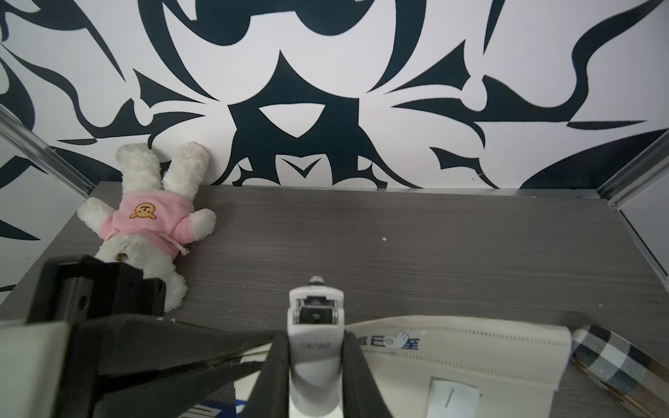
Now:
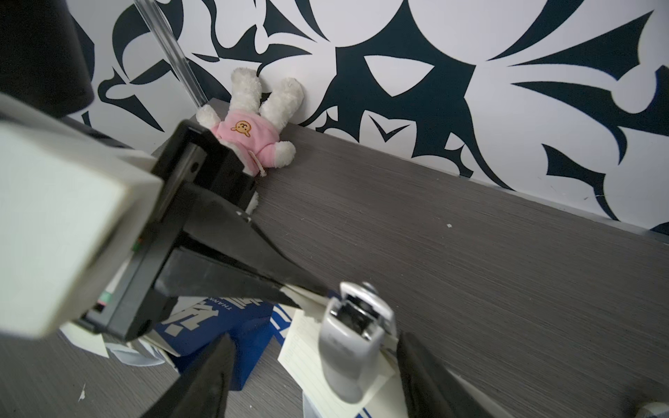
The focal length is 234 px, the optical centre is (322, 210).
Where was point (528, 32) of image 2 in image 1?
[389, 67]
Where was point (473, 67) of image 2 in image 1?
[357, 100]
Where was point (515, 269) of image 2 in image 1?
[447, 257]
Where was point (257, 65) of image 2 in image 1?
[146, 137]
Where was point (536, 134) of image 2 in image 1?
[423, 141]
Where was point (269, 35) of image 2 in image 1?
[150, 105]
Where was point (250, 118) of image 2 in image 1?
[151, 198]
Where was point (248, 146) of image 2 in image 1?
[157, 229]
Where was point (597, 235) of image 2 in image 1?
[490, 205]
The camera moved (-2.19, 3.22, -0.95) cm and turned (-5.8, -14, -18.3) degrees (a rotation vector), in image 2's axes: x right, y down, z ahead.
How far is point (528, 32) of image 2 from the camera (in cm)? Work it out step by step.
In image 1: (389, 67)
Lens distortion: small, but non-square pixels can throw off triangulation
Depth ≈ 28.6 cm
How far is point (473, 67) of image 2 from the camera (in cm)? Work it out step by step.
In image 1: (357, 100)
Lens distortion: small, but non-square pixels can throw off triangulation
Depth ≈ 34.1 cm
